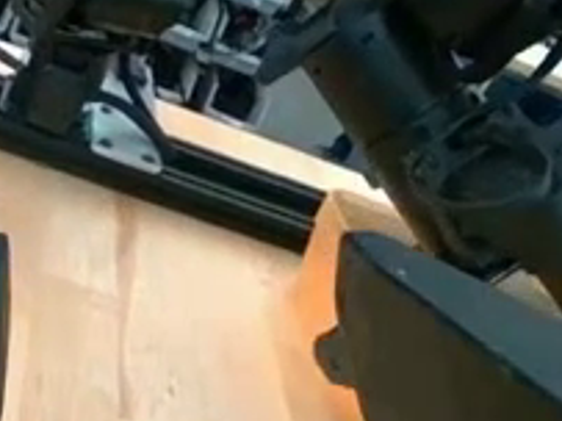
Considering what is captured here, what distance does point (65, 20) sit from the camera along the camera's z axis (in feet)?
1.715

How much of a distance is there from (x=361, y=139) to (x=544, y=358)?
1.061 feet

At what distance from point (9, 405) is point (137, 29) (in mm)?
251

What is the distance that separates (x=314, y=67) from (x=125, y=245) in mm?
196

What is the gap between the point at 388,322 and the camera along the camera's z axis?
9.6 cm

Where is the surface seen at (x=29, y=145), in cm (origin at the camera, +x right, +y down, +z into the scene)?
(-16.3, -4.1, 55.9)

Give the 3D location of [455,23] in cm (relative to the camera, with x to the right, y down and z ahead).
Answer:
(6.7, -7.5, 36.8)

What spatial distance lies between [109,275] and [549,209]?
0.247 metres

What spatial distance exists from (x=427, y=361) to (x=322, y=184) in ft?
2.141

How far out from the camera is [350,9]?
38.7 cm

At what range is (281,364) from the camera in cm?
51.5

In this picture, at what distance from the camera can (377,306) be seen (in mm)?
99

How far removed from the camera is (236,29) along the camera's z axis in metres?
2.228

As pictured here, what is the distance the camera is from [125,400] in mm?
422

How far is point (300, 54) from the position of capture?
0.398m

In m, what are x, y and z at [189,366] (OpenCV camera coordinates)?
(-0.049, 0.080, 0.469)

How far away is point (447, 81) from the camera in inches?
15.22

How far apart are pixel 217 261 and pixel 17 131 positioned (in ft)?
0.499
